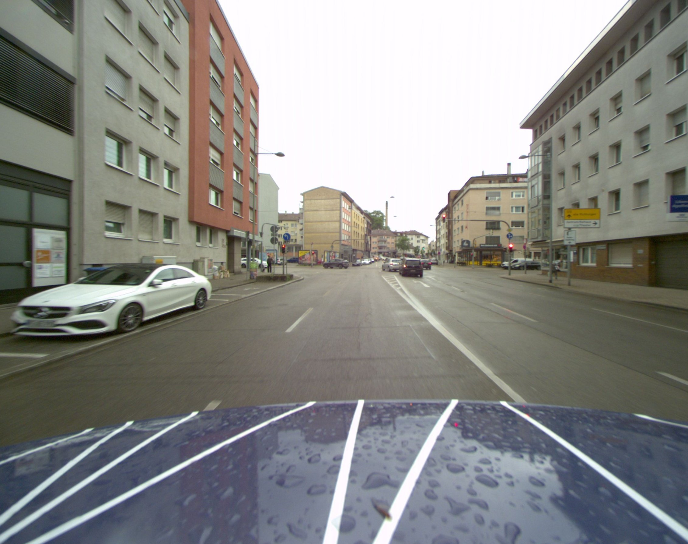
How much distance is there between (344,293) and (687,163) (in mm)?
17079

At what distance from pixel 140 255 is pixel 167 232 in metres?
3.14

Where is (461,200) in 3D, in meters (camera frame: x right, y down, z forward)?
(26.14, -15.69, 58.84)

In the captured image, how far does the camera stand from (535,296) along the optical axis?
12425 mm

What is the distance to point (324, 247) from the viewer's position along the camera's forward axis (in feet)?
233

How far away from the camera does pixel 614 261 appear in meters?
16.4

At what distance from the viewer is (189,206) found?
1648 centimetres

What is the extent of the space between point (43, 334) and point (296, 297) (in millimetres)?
8025

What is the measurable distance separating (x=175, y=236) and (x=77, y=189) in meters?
5.73

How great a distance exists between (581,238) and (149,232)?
89.4 feet

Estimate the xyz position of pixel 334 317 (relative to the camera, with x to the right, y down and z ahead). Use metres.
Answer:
(-0.23, 1.30, 8.18)

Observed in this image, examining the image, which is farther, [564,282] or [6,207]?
[564,282]

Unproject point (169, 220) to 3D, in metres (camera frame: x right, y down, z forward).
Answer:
(-9.21, -2.79, 15.31)

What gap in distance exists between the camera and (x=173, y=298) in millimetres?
7673

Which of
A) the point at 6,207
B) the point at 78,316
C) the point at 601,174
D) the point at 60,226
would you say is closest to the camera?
the point at 78,316

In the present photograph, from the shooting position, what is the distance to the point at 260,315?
28.4 ft

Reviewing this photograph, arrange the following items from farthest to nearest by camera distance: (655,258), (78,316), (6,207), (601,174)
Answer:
(601,174) > (655,258) > (6,207) > (78,316)

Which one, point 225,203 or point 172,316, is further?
point 225,203

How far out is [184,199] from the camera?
16.2m

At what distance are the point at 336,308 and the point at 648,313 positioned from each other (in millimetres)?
10441

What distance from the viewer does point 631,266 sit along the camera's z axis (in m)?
15.3

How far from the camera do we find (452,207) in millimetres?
67661
